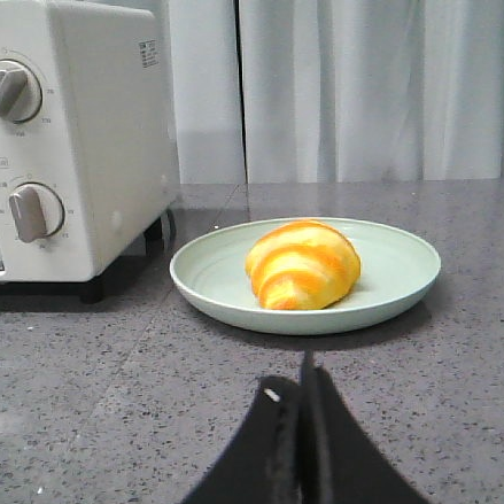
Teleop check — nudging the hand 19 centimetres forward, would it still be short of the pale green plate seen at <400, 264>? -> Yes.
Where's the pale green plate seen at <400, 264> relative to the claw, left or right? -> right
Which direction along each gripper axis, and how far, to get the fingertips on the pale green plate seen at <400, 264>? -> Right: 8.5 centimetres / down: 8.7 centimetres / forward: 32.0 centimetres.
